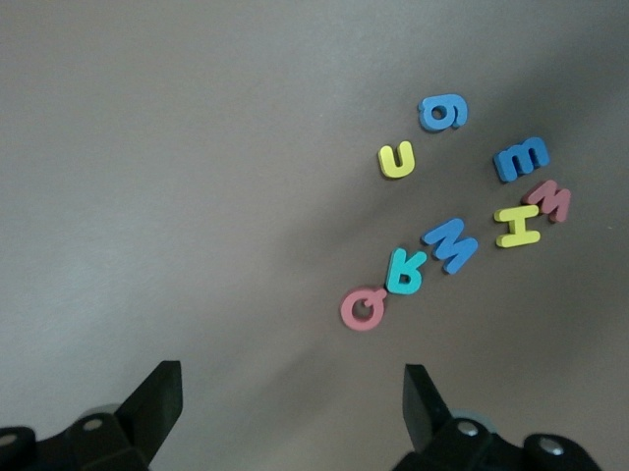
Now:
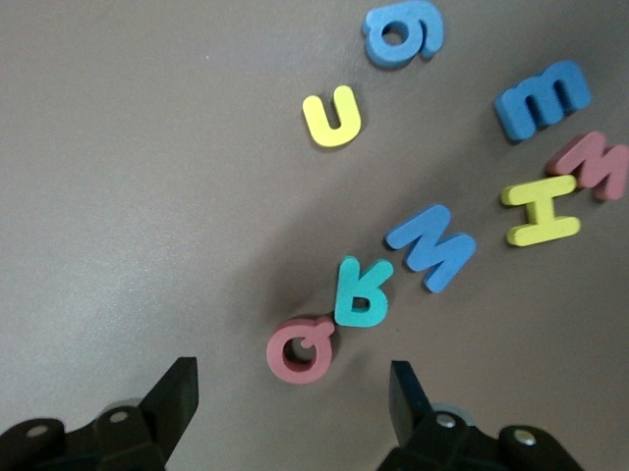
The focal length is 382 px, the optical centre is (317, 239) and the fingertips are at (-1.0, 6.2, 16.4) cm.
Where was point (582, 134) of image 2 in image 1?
[543, 181]
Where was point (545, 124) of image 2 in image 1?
[523, 173]
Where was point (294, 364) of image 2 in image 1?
[357, 317]
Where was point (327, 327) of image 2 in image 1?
[382, 293]
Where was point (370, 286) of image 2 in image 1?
[411, 267]
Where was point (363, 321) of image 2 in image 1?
[405, 290]
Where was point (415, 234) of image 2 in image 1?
[441, 235]
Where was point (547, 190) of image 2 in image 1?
[522, 213]
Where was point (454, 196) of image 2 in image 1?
[466, 213]
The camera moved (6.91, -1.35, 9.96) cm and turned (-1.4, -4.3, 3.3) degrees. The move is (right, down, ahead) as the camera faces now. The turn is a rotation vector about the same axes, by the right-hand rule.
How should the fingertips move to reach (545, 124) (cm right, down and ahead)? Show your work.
In image 1: (523, 173)
Lens distortion: small
With the camera's turn undone = (523, 173) rotated by (1.4, 4.3, -3.3) degrees = (558, 147)
Disparity in y = 147 - 124 = 23 px
Pixels from centre = 147 - 239 = -92 px
Depth = (focal length · move down - pixels from centre · move ahead) / disparity = (382 · (-1.35) - (-92) · 9.96) / 23 = (-515.7 - (-916.32)) / 23 = 400.62 / 23 = 17.4 cm
Right of the camera = (x - centre x) · depth / focal length = (545 - 317) · 17.4 / 382 = 10.4 cm
Down from the camera = (y - centre y) · depth / focal length = (124 - 239) · 17.4 / 382 = -5.2 cm
Offset = (right, down, depth) - fingertips = (10.4, -5.2, 17.4) - (-1.0, 6.2, 16.4) = (11.4, -11.4, 1.0) cm
Is that point where the fingertips would close? no
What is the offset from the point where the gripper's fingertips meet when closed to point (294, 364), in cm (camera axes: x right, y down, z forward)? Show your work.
In image 1: (357, 317)
Lens distortion: small
With the camera's turn undone = (357, 317) rotated by (1.4, 4.3, -3.3) degrees = (390, 305)
Disparity in x = 390 - 294 = 96 px
Pixels from centre = 390 - 317 = 73 px
Depth = (focal length · move right - pixels from centre · move ahead) / disparity = (382 · 6.91 - 73 · 9.96) / 96 = (2639.62 - 727.08) / 96 = 1912.54 / 96 = 19.9 cm
Right of the camera = (x - centre x) · depth / focal length = (294 - 317) · 19.9 / 382 = -1.2 cm
Down from the camera = (y - centre y) · depth / focal length = (364 - 239) · 19.9 / 382 = 6.5 cm
Offset = (right, down, depth) - fingertips = (-1.2, 6.5, 19.9) - (-1.0, 6.2, 16.4) = (-0.2, 0.3, 3.5) cm
Is that point where the fingertips would close? no
